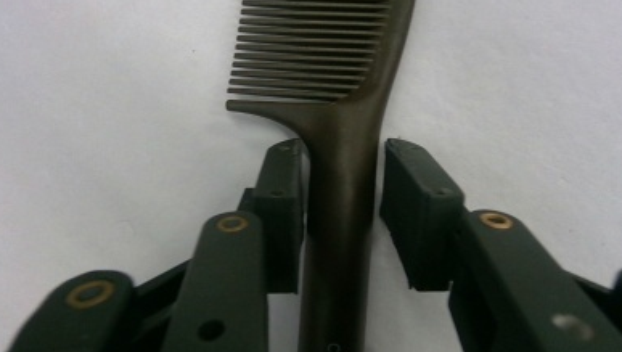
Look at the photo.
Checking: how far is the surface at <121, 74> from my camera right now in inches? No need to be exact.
4 inches.
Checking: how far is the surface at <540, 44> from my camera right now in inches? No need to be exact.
4 inches.
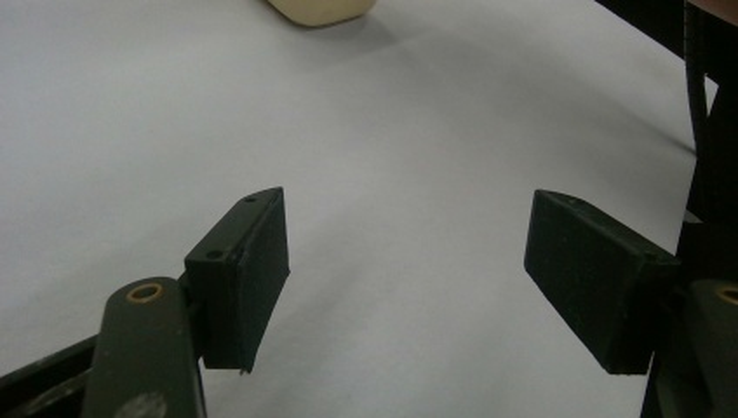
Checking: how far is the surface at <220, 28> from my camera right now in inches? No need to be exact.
9 inches.
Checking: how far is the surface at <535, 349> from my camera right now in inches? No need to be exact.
7 inches.
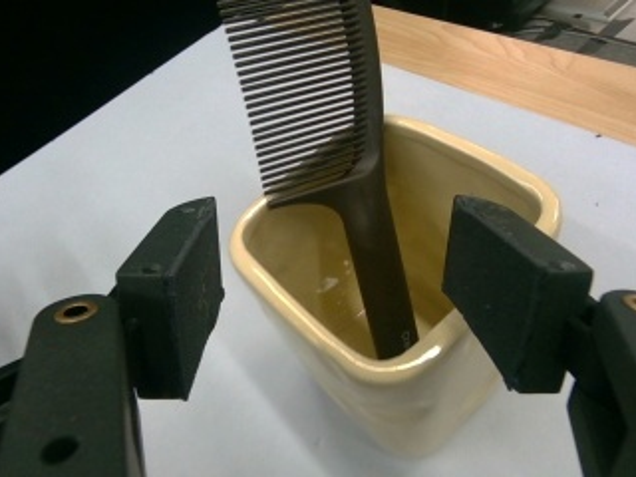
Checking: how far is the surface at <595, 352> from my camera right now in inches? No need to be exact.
3 inches.
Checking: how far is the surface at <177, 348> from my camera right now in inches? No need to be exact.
3 inches.
